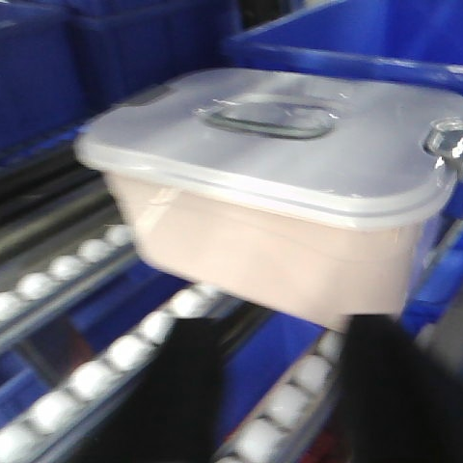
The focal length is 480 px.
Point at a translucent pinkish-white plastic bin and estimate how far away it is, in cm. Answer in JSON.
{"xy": [276, 203], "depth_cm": 32.2}
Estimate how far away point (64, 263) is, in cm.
51.3
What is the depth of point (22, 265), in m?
0.519
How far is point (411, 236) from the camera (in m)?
0.349
